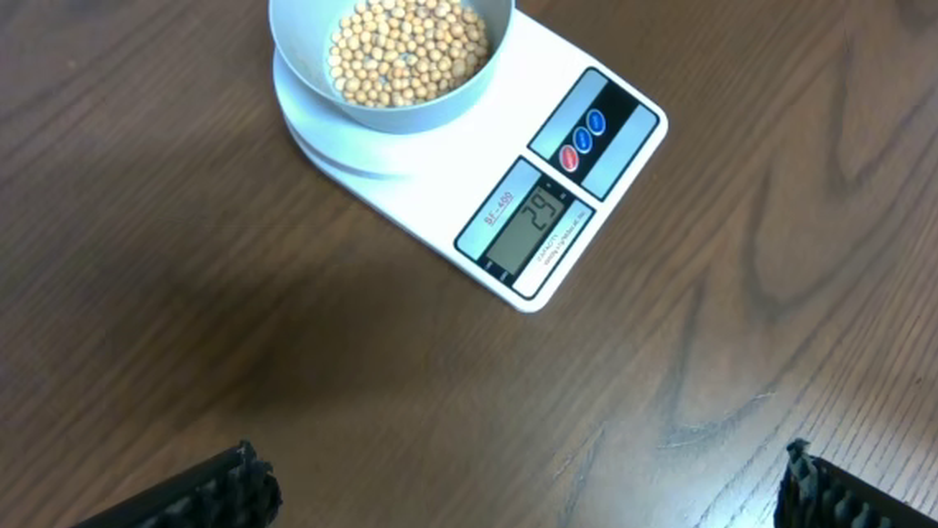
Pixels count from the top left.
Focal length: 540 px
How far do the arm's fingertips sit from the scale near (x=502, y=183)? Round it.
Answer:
23 cm.
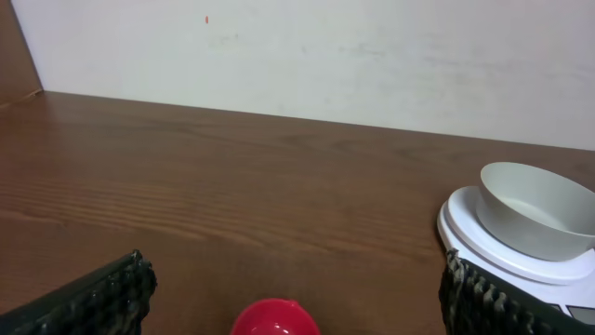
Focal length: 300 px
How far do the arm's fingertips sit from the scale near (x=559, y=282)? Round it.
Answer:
31 cm.
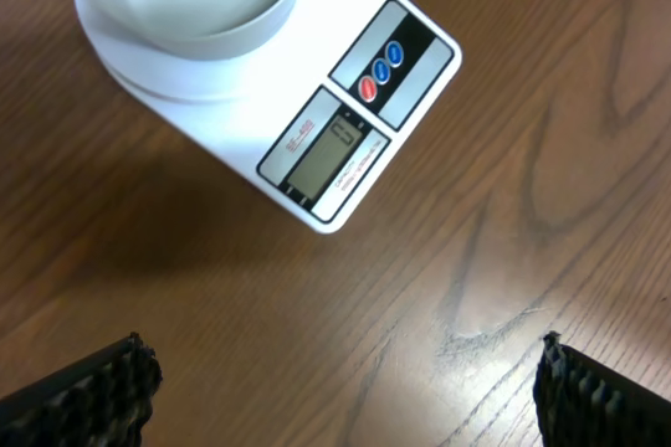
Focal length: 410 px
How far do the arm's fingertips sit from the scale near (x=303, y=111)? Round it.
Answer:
18 cm.
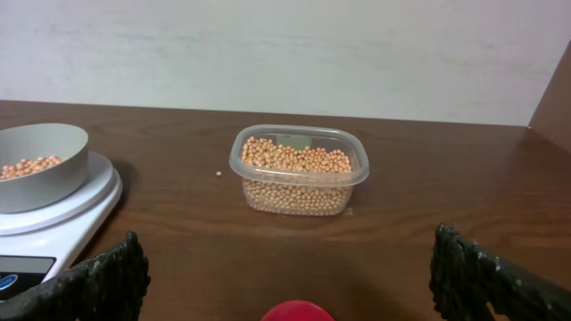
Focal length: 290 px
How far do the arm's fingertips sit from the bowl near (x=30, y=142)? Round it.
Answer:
38 cm.
